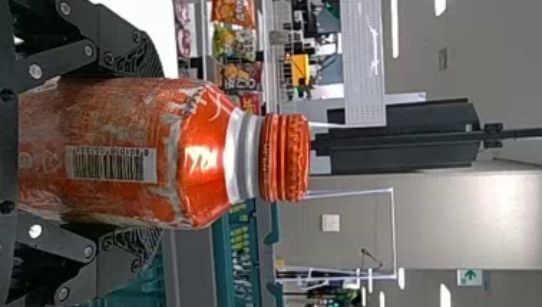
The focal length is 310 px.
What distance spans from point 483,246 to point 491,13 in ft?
7.381

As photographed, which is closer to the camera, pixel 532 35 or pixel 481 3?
pixel 532 35

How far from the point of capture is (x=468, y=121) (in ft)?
4.754

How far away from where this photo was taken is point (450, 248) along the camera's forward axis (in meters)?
2.164

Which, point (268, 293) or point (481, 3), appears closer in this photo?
point (268, 293)

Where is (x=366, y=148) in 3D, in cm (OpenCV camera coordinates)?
(46.3, -2.4, 149.7)

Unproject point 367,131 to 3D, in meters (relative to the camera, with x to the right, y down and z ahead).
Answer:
(0.472, -0.108, 1.502)

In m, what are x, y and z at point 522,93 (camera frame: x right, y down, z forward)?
(2.057, -0.487, 2.460)

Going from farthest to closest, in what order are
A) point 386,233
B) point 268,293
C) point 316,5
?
point 316,5 > point 386,233 > point 268,293

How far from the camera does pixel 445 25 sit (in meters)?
3.850

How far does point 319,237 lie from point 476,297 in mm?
2171

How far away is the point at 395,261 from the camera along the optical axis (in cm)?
207.0

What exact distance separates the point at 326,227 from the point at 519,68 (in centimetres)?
208.5

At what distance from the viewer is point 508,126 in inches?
103.19

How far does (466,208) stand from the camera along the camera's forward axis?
6.976 ft

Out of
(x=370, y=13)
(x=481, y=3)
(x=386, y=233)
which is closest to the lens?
(x=370, y=13)

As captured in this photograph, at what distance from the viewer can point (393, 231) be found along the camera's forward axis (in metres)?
2.039

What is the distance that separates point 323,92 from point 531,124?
5804 millimetres

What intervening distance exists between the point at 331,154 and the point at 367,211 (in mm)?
900

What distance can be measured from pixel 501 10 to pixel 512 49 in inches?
17.51

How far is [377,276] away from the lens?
2.035 metres

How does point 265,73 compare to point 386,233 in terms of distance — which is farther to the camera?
point 386,233

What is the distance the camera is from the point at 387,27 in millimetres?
6024
